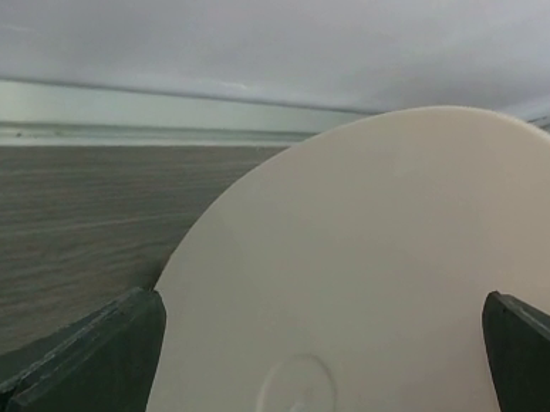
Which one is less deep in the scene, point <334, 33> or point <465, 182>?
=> point <465, 182>
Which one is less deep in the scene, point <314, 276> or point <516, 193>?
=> point <516, 193>
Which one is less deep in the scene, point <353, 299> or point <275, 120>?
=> point <353, 299>
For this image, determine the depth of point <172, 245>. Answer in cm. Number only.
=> 33.0
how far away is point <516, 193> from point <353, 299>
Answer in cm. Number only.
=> 5.7
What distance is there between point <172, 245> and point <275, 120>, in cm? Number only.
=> 15.0
